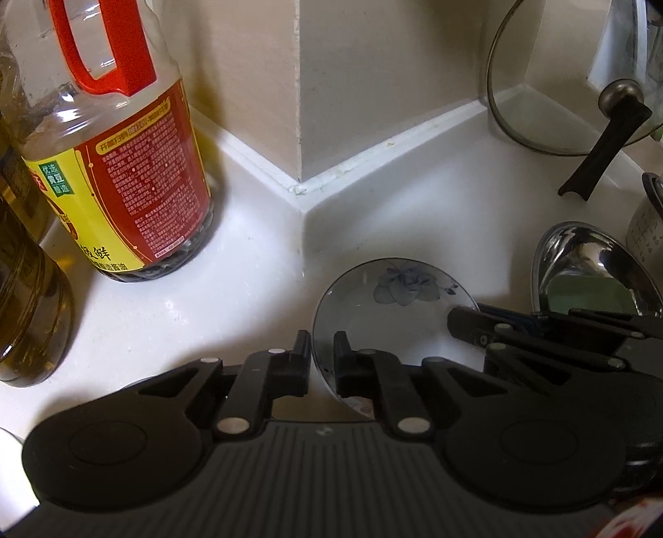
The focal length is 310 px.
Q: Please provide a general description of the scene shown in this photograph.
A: The photograph shows the corner of a white countertop set against tiled walls, with a large plastic bottle bearing a red and yellow label standing at the left beside other containers of brown liquid. A black gripper reaches in from the bottom towards a white dish with a floral design. At the right are a shiny metal dish, a clear lid with a dark handle and further items partly in view.
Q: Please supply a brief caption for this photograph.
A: Black gripper reaching towards a floral dish
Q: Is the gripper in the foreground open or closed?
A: Slightly open
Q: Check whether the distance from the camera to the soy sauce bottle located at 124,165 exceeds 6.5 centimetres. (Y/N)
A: Y
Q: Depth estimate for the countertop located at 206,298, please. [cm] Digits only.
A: 19.4
